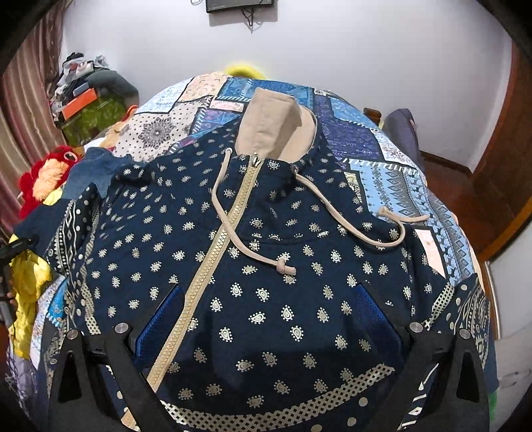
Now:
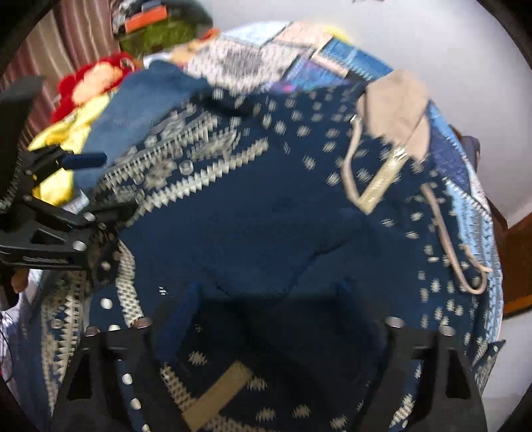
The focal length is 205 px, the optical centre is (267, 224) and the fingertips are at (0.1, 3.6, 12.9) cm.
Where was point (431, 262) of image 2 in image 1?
[322, 237]
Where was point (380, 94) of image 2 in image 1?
[246, 119]
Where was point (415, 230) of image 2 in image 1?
[295, 216]
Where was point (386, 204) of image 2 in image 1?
[252, 207]
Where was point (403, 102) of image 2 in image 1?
[259, 118]
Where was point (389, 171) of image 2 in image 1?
[249, 178]
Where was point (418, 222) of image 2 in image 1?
[298, 208]
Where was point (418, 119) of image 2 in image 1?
[280, 125]
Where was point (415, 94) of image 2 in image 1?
[270, 106]
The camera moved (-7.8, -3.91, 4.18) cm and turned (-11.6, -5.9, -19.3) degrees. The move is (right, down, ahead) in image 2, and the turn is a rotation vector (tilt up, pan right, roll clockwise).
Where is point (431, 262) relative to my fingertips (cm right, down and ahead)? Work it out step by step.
Match in image 1: (322, 237)
Lens distortion: too large to triangulate
Depth by eye ≈ 13.7 cm
Right of the camera ≈ 14.6 cm
Down from the camera ≈ 3.4 cm
From the fingertips = (right, down, depth) − fingertips = (14.6, 3.4, 13.7) − (0.1, 3.6, 12.9) = (14.5, -0.2, 0.8) cm
Between the fingers? no
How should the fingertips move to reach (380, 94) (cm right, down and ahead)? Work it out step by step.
Match in image 1: (246, 119)
Lens distortion: too large to triangulate
Depth by eye ≈ 17.9 cm
Right of the camera ≈ 13.4 cm
Down from the camera ≈ -15.4 cm
From the fingertips = (right, down, depth) − fingertips = (13.4, -15.4, 17.9) − (0.1, 3.6, 12.9) = (13.3, -19.0, 5.0) cm
Between the fingers? no
